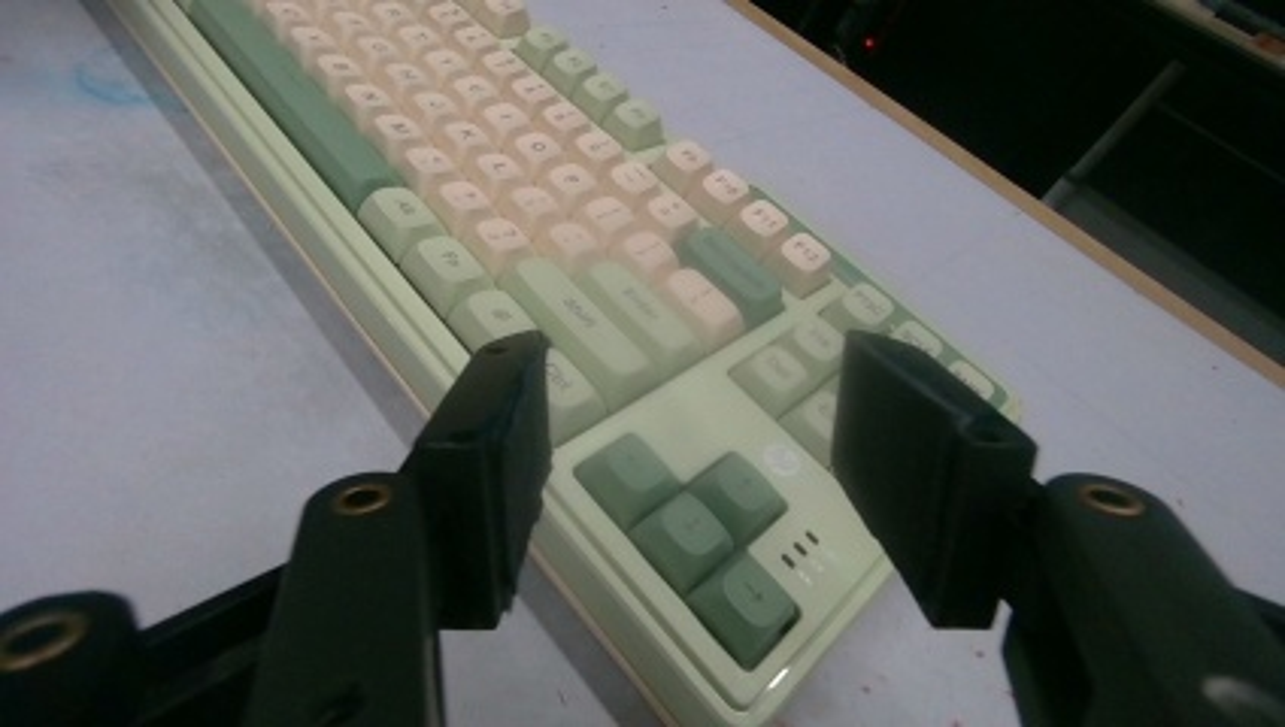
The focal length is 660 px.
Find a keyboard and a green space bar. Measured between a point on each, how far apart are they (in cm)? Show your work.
Keyboard: at (480, 183), depth: about 20.6 cm
Green space bar: at (340, 156), depth: about 19.3 cm
Difference in the image plane: about 3.8 cm
Depth difference = 20.6 - 19.3 = 1.3 cm
Distance = sqrt(difference in the image plane^2 + depth difference^2) = sqrt(3.8^2 + 1.3^2) = 4.0 cm
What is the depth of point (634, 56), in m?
0.379
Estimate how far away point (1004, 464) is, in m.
0.071
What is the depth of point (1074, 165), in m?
1.421
